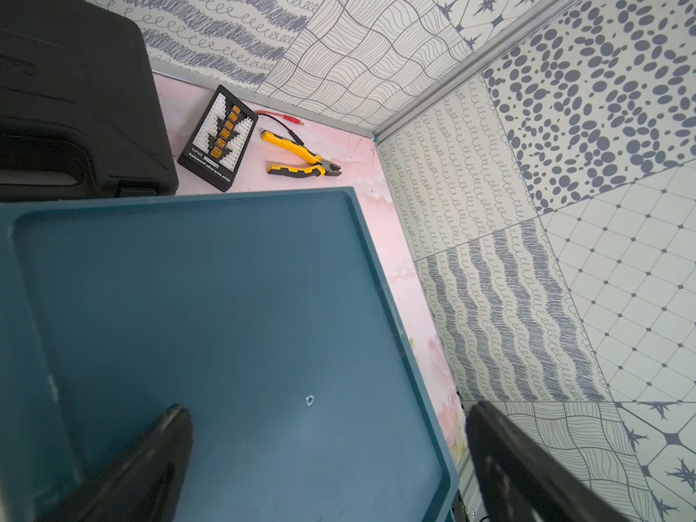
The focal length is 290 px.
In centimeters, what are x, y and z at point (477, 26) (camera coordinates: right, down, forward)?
(24.6, -41.9, 56.4)

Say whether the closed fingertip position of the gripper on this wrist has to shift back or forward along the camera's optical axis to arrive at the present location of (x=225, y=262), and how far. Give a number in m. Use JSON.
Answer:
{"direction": "forward", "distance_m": 0.029}

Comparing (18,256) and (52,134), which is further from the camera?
(52,134)

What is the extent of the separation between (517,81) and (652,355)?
53.8 centimetres

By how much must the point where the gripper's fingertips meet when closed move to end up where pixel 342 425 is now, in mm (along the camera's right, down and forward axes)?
(2, 28, 51)

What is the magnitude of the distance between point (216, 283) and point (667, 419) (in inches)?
30.80

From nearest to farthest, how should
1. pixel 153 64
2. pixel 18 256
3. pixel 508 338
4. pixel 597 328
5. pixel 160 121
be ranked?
pixel 18 256, pixel 160 121, pixel 153 64, pixel 597 328, pixel 508 338

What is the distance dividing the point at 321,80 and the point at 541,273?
0.574m

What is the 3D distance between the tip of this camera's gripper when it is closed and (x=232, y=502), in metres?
0.047

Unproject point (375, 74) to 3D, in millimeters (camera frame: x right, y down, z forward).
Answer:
(53, -351, 585)

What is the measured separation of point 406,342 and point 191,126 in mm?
375

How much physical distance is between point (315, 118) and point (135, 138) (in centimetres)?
41.8

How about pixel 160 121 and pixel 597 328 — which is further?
pixel 597 328

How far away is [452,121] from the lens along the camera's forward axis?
2.327 ft

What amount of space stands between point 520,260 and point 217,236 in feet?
2.233

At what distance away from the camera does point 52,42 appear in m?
0.229

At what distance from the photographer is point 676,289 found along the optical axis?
1.702 ft

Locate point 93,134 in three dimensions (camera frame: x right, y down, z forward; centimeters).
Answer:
(-21.8, -10.1, 23.5)

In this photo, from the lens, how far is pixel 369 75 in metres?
0.578

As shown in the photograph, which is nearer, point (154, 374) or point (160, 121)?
point (154, 374)

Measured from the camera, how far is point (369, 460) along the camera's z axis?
0.154m

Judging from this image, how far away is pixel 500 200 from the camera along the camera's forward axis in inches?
26.18

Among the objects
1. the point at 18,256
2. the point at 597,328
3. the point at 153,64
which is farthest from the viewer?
the point at 597,328

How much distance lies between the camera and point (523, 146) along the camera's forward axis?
62.8 centimetres

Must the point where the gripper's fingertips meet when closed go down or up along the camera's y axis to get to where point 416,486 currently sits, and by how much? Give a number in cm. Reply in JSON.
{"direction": "down", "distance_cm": 7.4}

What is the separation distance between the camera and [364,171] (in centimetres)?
68.1

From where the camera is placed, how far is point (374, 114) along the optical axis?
2.372 feet
